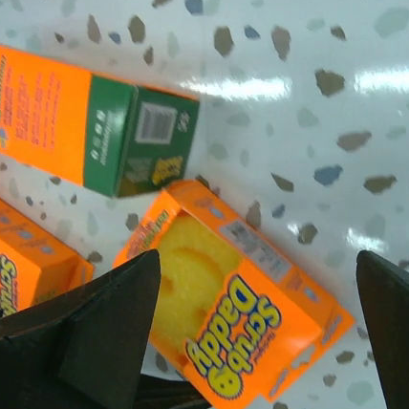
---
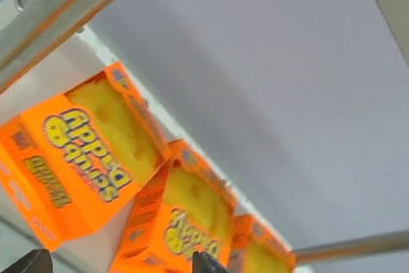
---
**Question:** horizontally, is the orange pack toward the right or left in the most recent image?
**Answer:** Left.

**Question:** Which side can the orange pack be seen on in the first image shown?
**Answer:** Right.

